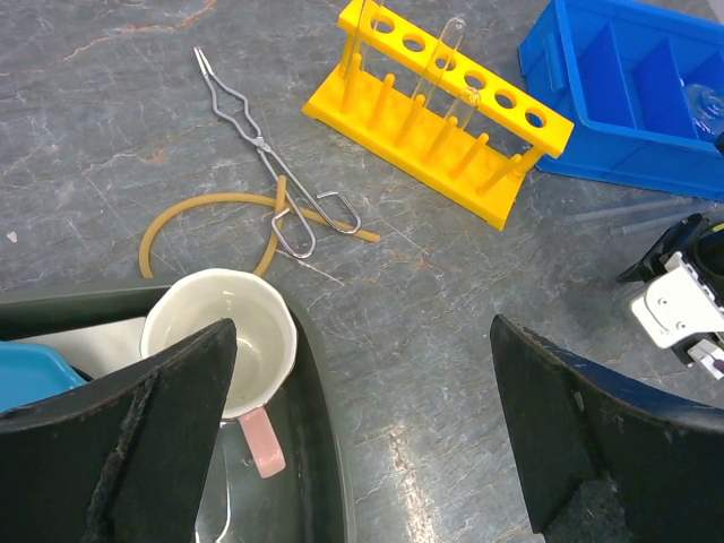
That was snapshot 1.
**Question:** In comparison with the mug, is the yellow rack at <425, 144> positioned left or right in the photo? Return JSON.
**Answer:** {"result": "right"}

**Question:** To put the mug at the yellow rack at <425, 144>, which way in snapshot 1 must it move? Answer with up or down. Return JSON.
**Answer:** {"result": "up"}

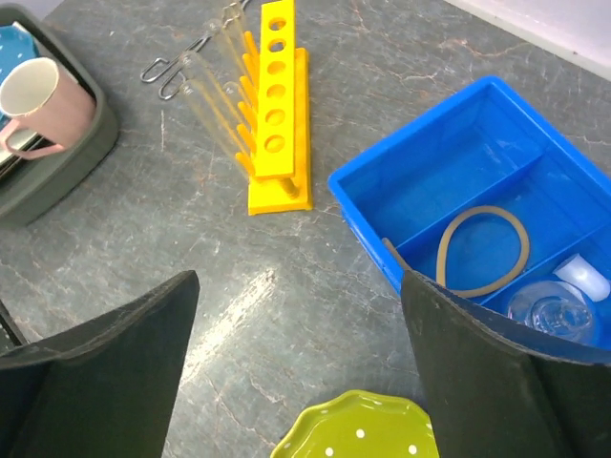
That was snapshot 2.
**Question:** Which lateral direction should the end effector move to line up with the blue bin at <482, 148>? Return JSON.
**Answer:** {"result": "right"}

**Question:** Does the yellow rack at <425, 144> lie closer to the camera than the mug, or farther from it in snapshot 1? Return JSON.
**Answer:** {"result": "farther"}

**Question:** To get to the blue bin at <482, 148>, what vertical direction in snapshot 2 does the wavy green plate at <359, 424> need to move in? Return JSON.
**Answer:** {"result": "up"}

